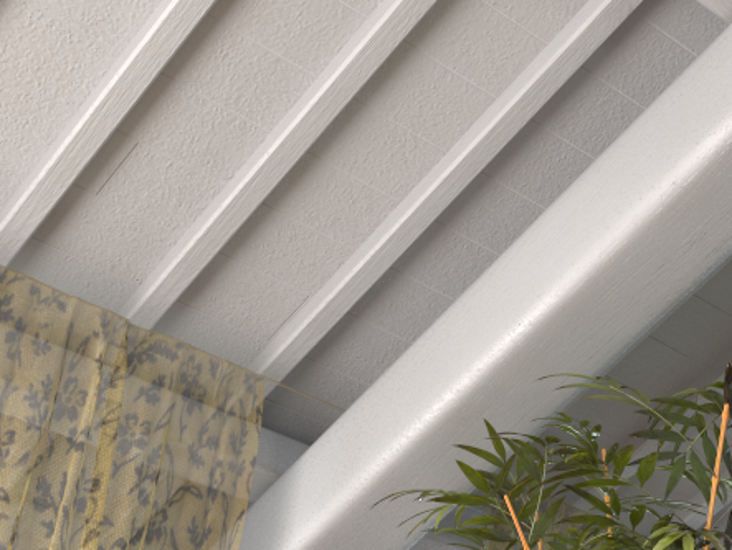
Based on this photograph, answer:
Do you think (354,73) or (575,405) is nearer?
(354,73)

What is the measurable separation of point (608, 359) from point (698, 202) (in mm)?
529

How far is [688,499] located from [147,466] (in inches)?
224

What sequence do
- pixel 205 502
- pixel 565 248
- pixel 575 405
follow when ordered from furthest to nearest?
pixel 205 502, pixel 575 405, pixel 565 248

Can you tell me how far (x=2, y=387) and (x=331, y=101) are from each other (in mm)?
7138

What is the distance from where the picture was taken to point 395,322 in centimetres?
435

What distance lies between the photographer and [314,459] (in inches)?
164

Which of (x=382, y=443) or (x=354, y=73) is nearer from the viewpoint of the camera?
(x=354, y=73)

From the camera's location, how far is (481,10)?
144 inches

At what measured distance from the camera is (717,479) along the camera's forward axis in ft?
10.8

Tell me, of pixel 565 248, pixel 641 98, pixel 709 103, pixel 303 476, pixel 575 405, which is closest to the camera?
pixel 709 103

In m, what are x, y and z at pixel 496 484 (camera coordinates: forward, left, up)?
(3.38, -0.30, -0.49)

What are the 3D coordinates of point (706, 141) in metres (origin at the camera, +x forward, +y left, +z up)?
(3.32, -0.78, 0.31)

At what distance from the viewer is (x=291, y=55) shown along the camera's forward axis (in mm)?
3700

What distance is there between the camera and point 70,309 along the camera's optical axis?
419 inches

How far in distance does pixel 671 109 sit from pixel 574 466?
36.0 inches

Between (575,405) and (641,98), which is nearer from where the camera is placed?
(641,98)

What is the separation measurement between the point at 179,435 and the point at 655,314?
670 centimetres

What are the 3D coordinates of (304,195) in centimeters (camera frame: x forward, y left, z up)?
(400, 16, 21)

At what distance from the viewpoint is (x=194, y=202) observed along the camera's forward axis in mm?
3970

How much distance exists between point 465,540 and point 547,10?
1838mm

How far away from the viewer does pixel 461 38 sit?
372 centimetres

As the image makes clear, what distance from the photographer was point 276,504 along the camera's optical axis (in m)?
4.24
